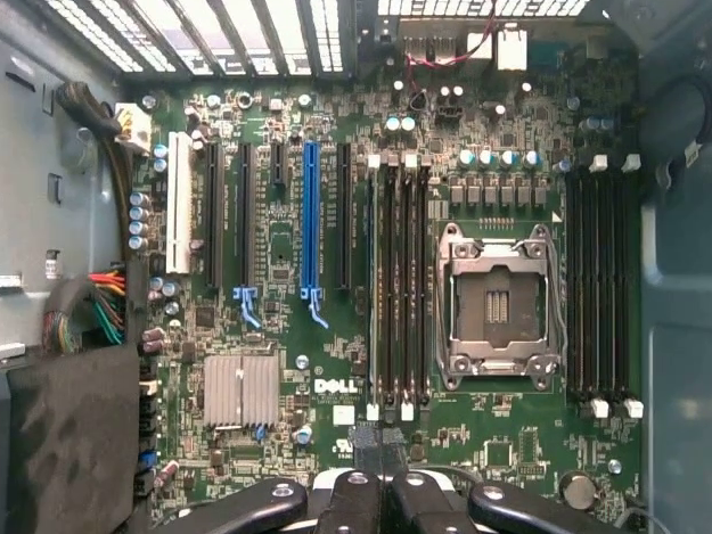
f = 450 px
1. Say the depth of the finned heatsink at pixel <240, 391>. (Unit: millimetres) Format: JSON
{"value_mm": 271}
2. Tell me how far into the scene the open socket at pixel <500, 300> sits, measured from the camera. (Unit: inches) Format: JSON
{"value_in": 11.0}
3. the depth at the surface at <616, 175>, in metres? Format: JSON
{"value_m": 0.275}
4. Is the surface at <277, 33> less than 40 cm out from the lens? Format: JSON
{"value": true}
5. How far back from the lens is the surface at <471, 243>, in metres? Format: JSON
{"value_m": 0.276}
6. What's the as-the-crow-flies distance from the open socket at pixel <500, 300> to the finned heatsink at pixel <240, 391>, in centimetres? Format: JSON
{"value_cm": 16.9}
